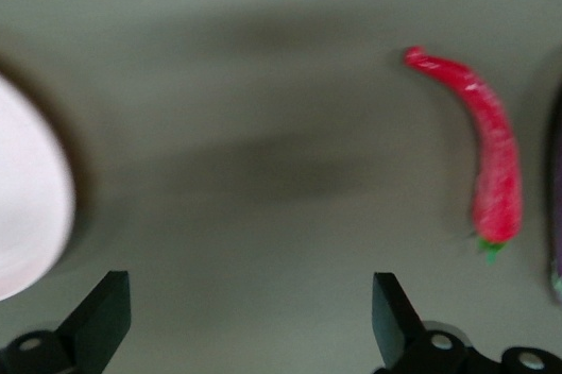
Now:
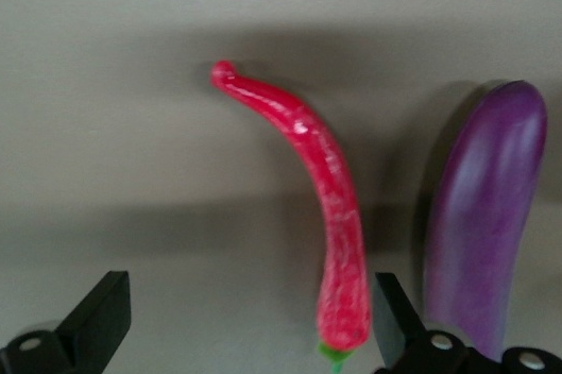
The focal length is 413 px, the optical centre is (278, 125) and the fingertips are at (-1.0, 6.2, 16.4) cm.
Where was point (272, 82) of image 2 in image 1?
[448, 57]
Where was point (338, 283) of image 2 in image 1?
[499, 191]
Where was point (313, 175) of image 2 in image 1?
[481, 118]
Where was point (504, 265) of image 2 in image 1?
out of view
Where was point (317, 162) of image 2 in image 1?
[483, 108]
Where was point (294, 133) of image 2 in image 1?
[467, 90]
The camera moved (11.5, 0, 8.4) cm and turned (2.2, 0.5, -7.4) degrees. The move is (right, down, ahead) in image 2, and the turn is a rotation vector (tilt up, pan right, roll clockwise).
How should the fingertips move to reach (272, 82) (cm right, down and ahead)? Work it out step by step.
In image 1: (448, 57)
Lens distortion: small
With the camera's turn undone = (448, 57) rotated by (-2.2, -0.5, 7.4) degrees = (449, 95)
Disparity in x = 449 - 272 = 177 px
Pixels from centre = 449 - 278 = 171 px
Depth = (focal length * move right - pixels from centre * move ahead) / disparity = (413 * 11.5 - 171 * 8.4) / 177 = (4749.5 - 1436.4) / 177 = 3313.1 / 177 = 18.7 cm
Right of the camera = (x - centre x) * depth / focal length = (272 - 278) * 18.7 / 413 = -0.3 cm
Down from the camera = (y - centre y) * depth / focal length = (82 - 125) * 18.7 / 413 = -1.9 cm
From the fingertips = (right, down, depth) - fingertips = (-0.3, -1.9, 18.7) - (-1.0, 6.2, 16.4) = (0.7, -8.1, 2.3) cm
Would the fingertips close on that exact spot? no
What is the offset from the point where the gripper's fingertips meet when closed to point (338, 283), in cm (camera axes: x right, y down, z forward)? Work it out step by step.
In image 1: (499, 191)
Lens distortion: small
With the camera's turn undone = (499, 191) rotated by (-2.2, -0.5, 7.4) degrees = (485, 235)
Disparity in x = 485 - 338 = 147 px
Pixels from centre = 485 - 278 = 207 px
Depth = (focal length * move right - pixels from centre * move ahead) / disparity = (413 * 11.5 - 207 * 8.4) / 147 = (4749.5 - 1738.8) / 147 = 3010.7 / 147 = 20.5 cm
Right of the camera = (x - centre x) * depth / focal length = (338 - 278) * 20.5 / 413 = 3.0 cm
Down from the camera = (y - centre y) * depth / focal length = (283 - 125) * 20.5 / 413 = 7.8 cm
From the fingertips = (right, down, depth) - fingertips = (3.0, 7.8, 20.5) - (-1.0, 6.2, 16.4) = (4.0, 1.6, 4.1) cm
Would the fingertips close on that exact spot? no
